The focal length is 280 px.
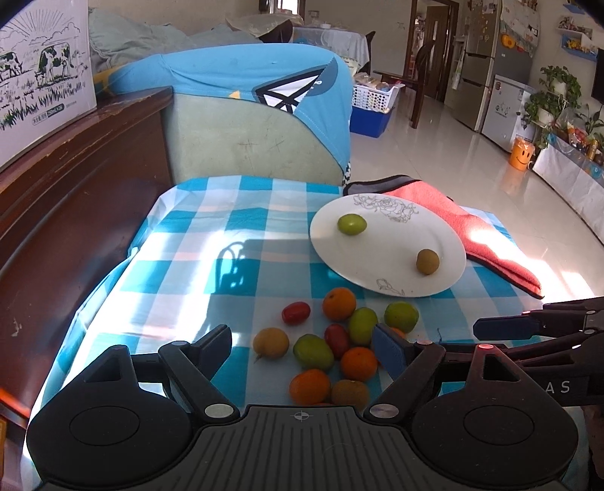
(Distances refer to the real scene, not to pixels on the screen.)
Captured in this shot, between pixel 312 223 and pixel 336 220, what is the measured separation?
37 mm

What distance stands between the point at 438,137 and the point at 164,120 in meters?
2.211

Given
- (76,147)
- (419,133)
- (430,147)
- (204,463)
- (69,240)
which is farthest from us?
(419,133)

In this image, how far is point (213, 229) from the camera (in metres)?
0.367

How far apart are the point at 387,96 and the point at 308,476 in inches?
72.47

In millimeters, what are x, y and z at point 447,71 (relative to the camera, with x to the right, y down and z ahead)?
(2204, -2893, 3176)

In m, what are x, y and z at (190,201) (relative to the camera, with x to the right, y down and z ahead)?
(-0.182, -0.095, 0.423)

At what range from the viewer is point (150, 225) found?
0.371m

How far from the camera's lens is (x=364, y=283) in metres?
0.284

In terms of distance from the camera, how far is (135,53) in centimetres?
45.3

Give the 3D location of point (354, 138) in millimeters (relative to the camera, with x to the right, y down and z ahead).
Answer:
(326, -772, 1649)

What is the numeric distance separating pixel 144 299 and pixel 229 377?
0.136 metres

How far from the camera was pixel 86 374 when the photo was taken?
2.51 inches

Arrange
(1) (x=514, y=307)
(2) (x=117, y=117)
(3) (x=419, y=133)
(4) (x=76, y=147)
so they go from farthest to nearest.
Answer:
(3) (x=419, y=133) > (1) (x=514, y=307) > (2) (x=117, y=117) > (4) (x=76, y=147)

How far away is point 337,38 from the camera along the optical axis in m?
1.830

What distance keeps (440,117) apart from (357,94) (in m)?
1.760

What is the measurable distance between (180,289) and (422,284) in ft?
0.866

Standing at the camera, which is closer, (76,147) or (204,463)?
(204,463)

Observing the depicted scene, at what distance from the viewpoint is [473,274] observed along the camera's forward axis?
0.325m

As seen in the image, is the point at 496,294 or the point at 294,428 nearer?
the point at 294,428

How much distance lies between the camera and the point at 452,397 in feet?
0.193

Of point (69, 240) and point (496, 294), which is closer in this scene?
point (69, 240)

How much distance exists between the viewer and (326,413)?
0.192 feet
